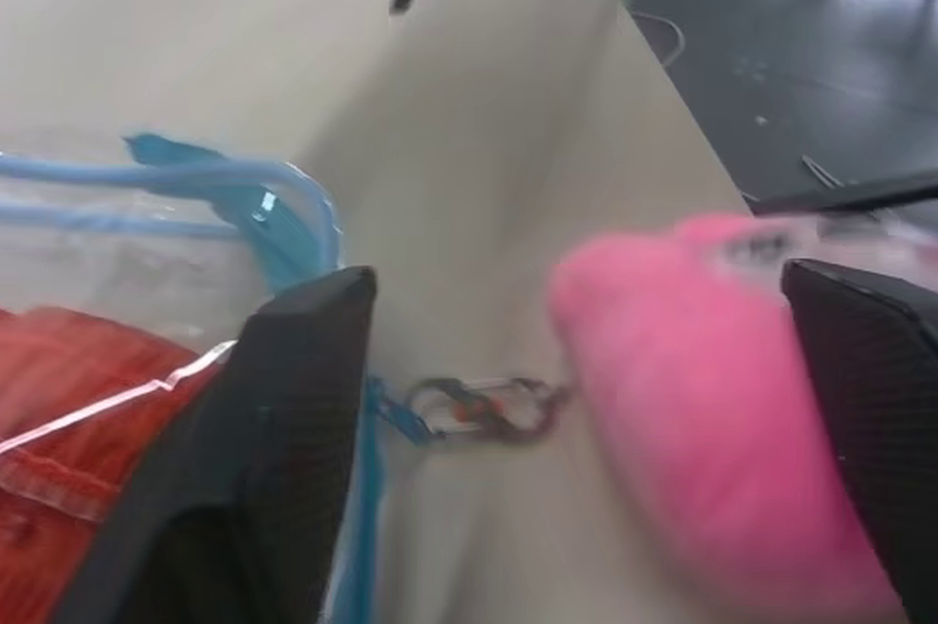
Prompt: Sweeping across the image from its left edge, which of the fuzzy pink plush located at <671, 320> or the small metal clip located at <516, 409> would the gripper draw level with first?
Response: The small metal clip.

Prompt: In a left-right mirrored copy of the photo, which side of the small metal clip located at <516, 409> is the fuzzy pink plush located at <671, 320> on, right or left?
Response: Left.

